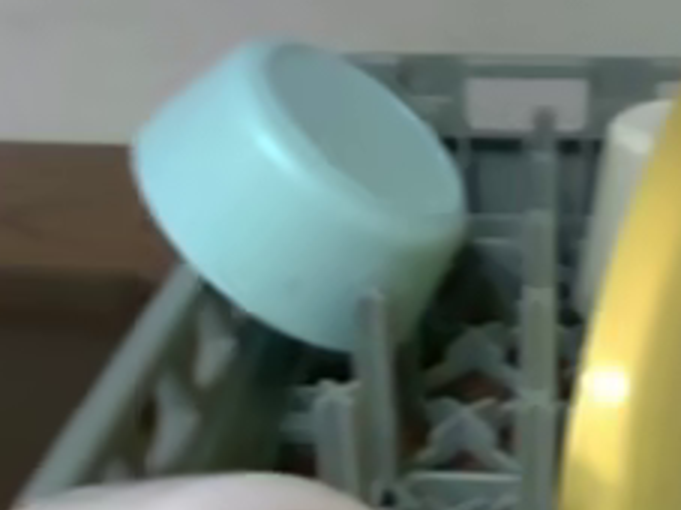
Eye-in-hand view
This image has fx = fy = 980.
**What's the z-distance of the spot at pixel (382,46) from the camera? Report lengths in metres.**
The camera is 0.599 metres from the spot at pixel (382,46).

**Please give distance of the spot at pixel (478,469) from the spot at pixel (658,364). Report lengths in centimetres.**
The distance is about 8.1 centimetres.

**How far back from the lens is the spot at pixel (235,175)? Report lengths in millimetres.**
I'd estimate 292 millimetres.

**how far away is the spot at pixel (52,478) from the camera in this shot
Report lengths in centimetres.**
Estimated at 22.9 centimetres.

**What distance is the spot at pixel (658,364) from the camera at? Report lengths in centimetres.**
29.0 centimetres from the camera.

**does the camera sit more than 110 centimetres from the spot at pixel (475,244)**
no

